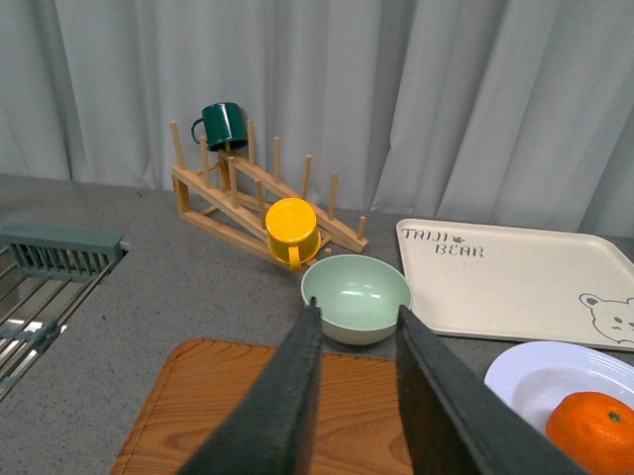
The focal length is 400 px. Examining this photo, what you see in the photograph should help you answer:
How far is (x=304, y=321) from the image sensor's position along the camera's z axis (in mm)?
91

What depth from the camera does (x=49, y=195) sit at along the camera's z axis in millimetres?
770

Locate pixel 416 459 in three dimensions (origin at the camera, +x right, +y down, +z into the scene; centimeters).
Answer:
(2.1, 4.7, 8.4)

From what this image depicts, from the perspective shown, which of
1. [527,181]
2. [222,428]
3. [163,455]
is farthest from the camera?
[527,181]

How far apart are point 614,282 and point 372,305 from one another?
16.34 inches

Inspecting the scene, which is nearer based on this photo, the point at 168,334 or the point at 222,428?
the point at 222,428

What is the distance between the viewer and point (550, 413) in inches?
16.26

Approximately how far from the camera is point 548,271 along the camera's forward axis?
2.107 ft

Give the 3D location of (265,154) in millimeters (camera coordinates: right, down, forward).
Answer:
(-95, -165, 738)

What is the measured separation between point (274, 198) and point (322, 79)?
0.22 m

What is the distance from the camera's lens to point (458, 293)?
580 millimetres

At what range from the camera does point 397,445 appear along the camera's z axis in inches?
14.67

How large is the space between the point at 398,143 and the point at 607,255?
421 mm

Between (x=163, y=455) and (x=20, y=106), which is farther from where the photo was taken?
(x=20, y=106)

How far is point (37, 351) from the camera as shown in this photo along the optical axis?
0.49 metres

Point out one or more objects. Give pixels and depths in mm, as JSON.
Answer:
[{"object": "orange", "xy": [591, 427], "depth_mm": 339}, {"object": "wooden board", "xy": [213, 396], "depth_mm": 406}, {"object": "plate", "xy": [524, 371], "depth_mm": 437}]

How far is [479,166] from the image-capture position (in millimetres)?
688

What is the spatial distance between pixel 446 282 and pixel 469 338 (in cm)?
10.8
